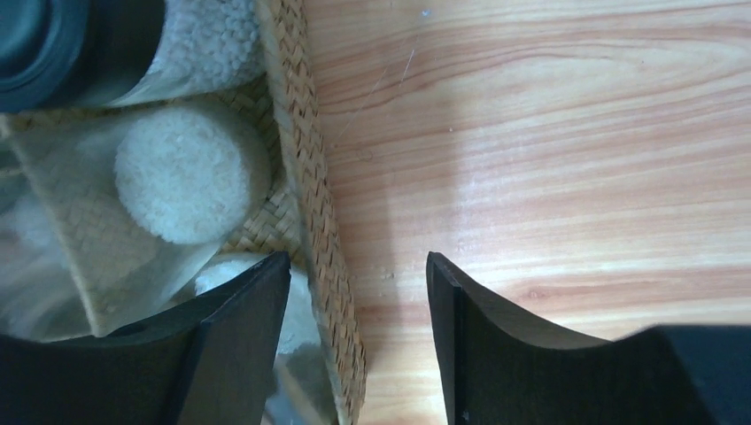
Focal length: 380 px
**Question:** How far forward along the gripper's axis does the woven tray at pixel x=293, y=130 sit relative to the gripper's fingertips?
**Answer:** Approximately 1.1 inches.

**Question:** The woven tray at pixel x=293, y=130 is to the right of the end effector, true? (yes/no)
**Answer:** No.

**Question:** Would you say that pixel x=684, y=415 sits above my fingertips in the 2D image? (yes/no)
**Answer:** No.

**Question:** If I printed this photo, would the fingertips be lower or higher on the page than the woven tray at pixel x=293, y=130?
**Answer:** Lower.

